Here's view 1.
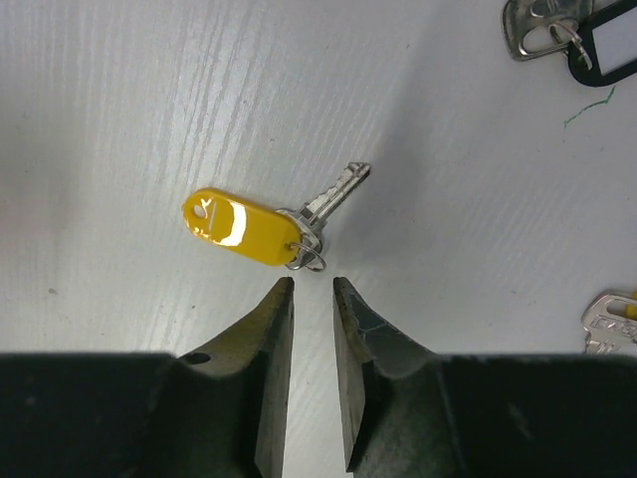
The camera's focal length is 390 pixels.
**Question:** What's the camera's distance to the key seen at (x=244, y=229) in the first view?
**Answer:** 0.154 m

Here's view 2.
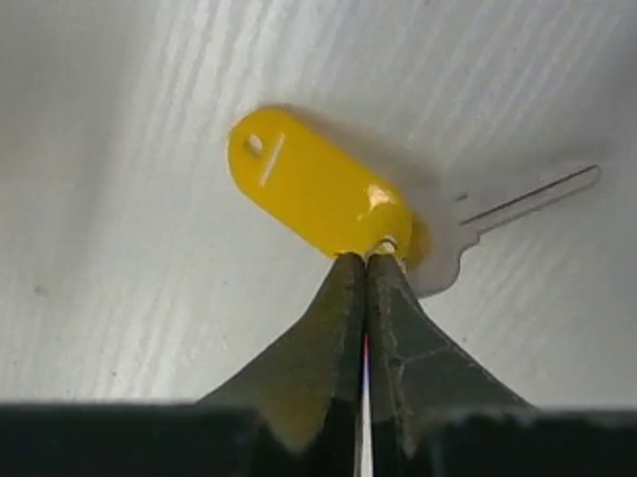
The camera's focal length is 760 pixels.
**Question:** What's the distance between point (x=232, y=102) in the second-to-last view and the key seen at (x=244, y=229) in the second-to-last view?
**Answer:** 0.048 m

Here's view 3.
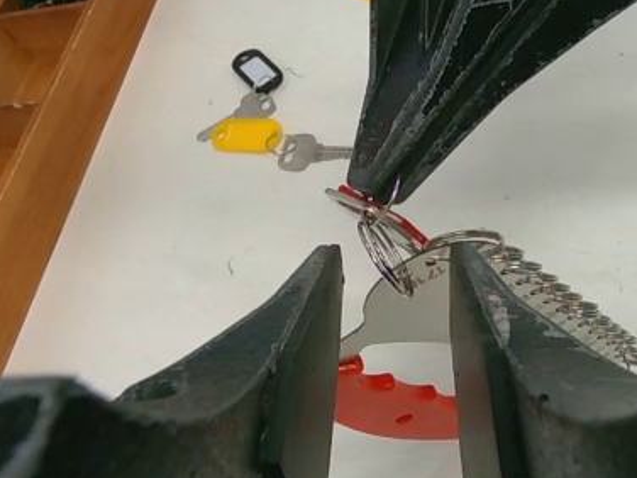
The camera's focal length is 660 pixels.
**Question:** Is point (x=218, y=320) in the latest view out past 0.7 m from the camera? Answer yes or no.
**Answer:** no

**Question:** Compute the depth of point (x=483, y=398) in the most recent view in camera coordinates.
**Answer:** 0.086 m

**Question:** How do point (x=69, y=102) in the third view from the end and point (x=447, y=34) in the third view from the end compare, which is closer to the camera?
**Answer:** point (x=447, y=34) in the third view from the end

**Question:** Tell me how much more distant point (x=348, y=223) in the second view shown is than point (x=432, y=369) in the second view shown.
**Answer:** 0.082 m

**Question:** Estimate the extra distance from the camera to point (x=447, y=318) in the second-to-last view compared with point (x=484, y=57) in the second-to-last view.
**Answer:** 0.030 m

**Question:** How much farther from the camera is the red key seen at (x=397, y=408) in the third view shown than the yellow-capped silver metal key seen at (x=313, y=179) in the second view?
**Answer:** 0.062 m

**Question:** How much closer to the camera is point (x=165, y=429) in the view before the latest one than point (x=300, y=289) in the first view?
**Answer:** 0.132 m

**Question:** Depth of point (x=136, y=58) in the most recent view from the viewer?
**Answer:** 0.481 m

